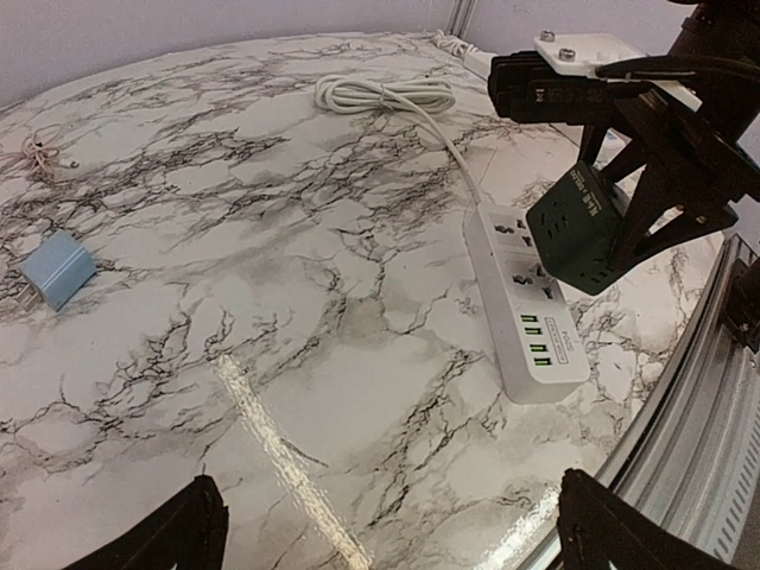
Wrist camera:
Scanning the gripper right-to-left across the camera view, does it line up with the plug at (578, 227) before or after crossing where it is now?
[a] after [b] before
[b] before
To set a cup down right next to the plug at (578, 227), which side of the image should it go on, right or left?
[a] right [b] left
[a] right
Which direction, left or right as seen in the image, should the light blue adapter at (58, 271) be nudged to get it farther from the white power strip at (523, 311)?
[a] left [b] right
[a] left
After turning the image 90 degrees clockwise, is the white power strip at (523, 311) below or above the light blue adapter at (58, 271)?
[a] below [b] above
[a] below
